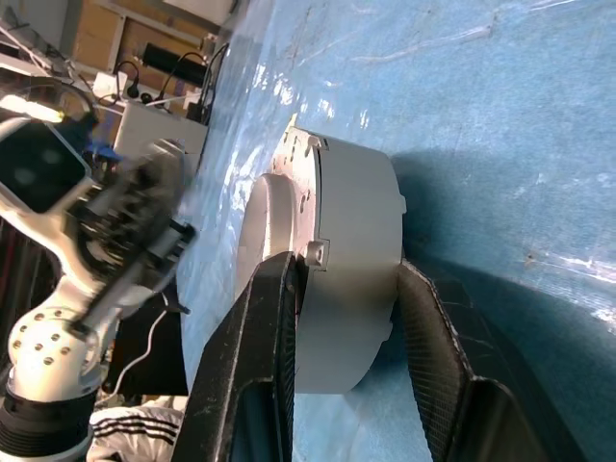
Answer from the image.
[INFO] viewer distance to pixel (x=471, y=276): 4.0 in
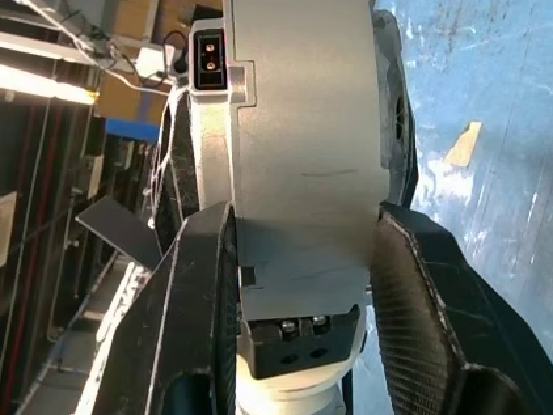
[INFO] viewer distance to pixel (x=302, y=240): 3.8 in
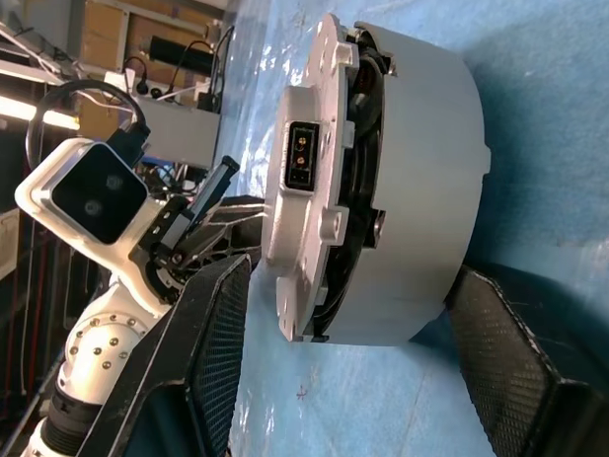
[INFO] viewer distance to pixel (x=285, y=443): 7.6 in
